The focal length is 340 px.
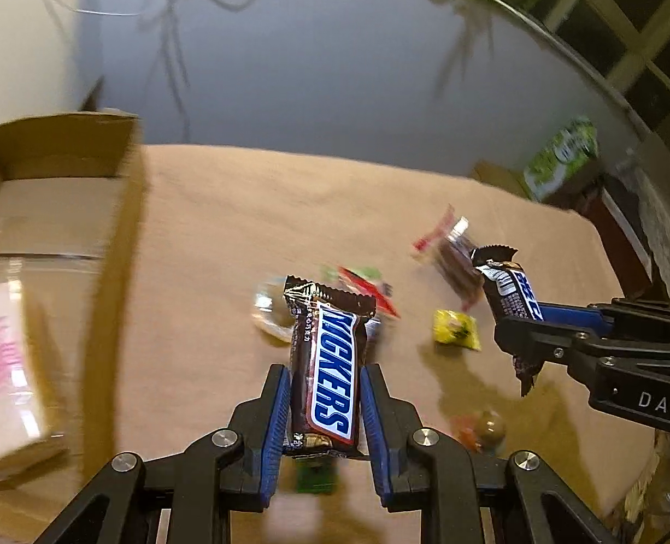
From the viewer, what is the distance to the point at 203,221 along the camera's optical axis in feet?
0.759

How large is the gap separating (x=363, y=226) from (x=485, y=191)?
0.190 metres

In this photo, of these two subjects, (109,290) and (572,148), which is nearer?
(109,290)

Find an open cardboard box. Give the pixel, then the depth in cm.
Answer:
(58, 154), 18.9 cm

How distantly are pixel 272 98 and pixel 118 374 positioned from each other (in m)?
0.624

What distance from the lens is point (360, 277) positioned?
0.232 m

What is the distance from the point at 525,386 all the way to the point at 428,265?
0.144 metres

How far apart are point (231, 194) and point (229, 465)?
0.721 ft

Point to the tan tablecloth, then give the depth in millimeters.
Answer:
(233,230), 235 millimeters

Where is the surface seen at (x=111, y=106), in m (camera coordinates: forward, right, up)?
(0.532, -0.469, 0.362)

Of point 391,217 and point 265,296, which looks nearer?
point 265,296

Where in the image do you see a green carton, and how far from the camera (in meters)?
[558, 157], 0.750 meters

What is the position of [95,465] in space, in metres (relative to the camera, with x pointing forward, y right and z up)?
(0.111, -0.116, -0.092)

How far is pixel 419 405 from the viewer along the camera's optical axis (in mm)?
216

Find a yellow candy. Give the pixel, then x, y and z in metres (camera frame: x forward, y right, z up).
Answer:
(457,331), at (0.246, 0.095, -0.046)

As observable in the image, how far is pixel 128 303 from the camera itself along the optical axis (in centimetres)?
18.7

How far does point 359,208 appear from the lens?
283mm

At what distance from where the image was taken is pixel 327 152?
0.782 metres

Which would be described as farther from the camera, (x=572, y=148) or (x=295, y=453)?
(x=572, y=148)

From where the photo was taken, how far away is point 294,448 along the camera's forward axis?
0.333 feet

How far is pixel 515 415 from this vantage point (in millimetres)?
235
